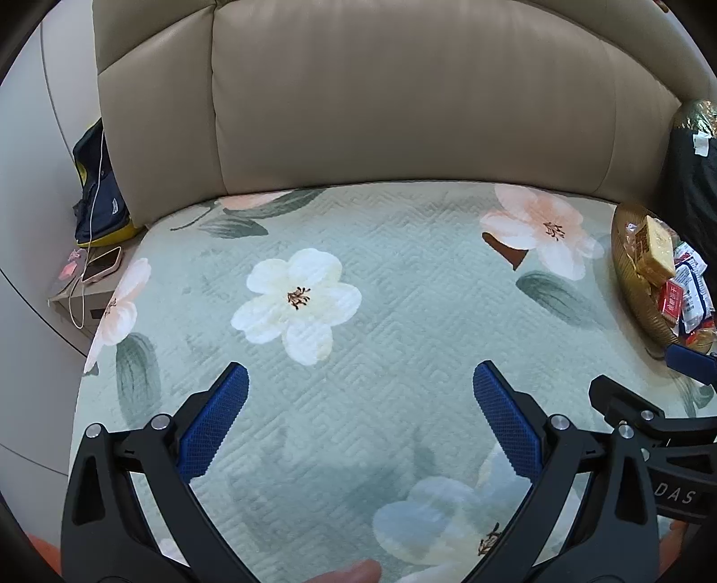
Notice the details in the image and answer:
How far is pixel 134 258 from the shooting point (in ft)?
1.188

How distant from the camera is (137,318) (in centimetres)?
27.3

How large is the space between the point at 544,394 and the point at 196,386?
1.086 feet

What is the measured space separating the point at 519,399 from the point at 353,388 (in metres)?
0.165

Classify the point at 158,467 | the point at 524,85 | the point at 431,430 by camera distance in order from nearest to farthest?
the point at 158,467 < the point at 431,430 < the point at 524,85

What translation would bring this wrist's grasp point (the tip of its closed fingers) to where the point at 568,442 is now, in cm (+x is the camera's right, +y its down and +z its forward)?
(6.1, 1.0, -7.7)

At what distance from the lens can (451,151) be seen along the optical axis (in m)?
0.343

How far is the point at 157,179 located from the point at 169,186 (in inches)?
1.09

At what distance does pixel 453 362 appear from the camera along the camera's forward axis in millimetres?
231

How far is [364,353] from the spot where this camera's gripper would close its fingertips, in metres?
0.117

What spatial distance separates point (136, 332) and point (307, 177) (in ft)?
1.053

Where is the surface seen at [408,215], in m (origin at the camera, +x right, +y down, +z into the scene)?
(0.065, -0.095, 0.347)

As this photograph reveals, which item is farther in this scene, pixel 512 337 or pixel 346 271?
pixel 346 271

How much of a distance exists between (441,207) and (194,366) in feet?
1.159

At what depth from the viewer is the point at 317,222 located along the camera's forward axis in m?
0.354

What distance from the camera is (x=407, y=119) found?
31.1cm

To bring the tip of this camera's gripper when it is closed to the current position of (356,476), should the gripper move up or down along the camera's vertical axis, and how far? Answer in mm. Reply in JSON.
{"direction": "down", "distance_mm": 111}

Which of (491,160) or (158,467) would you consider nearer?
(158,467)

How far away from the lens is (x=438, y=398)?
0.700 ft

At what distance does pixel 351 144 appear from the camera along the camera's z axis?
0.341m

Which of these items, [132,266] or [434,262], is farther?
[132,266]

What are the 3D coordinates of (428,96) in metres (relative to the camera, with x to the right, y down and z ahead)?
(0.089, -0.248, 0.286)

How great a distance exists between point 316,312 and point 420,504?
20.2 centimetres

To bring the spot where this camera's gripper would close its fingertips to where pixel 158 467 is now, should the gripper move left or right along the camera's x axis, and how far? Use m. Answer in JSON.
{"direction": "left", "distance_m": 0.052}

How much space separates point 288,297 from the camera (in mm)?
286

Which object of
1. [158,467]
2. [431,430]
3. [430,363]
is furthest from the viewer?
[430,363]

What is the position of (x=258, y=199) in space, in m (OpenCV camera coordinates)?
(-0.153, -0.135, 0.387)
